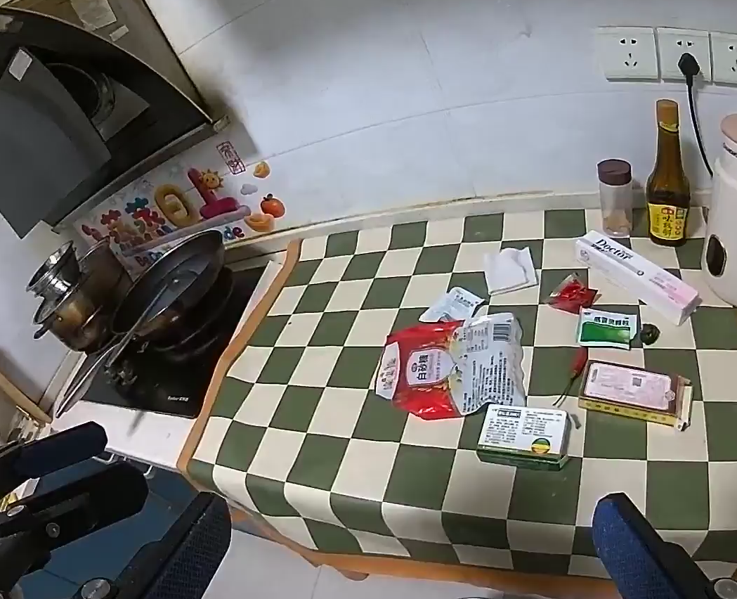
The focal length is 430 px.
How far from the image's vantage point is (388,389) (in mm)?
584

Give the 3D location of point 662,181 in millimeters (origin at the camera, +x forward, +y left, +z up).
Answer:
(521, -422, 195)

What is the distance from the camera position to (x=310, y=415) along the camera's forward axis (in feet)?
1.992

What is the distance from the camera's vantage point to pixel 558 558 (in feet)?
1.344

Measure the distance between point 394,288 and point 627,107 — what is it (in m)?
0.496

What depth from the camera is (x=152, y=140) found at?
30.36 inches

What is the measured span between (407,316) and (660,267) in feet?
1.285

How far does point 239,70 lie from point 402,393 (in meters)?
0.643

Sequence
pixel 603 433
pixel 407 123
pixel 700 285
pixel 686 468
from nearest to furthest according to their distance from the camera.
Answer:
1. pixel 686 468
2. pixel 603 433
3. pixel 700 285
4. pixel 407 123

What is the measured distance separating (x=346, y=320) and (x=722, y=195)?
59.9 cm

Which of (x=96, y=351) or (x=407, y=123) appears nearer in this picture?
(x=407, y=123)

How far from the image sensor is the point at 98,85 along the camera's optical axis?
2.063 ft

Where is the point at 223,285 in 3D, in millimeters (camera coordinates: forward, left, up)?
(861, 298, 35)

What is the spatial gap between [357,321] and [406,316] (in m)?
0.088

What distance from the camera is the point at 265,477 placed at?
0.557m

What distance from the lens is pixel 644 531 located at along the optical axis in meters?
0.075

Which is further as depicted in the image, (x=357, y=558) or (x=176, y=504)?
(x=176, y=504)

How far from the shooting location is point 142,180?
981 mm

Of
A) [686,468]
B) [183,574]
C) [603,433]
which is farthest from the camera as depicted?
[603,433]

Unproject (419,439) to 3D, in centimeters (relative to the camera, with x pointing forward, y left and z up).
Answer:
(51.1, -6.2, -17.0)

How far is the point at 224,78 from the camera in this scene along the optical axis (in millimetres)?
726

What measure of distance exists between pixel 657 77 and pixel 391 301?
1.866 feet

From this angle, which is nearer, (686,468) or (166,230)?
(686,468)
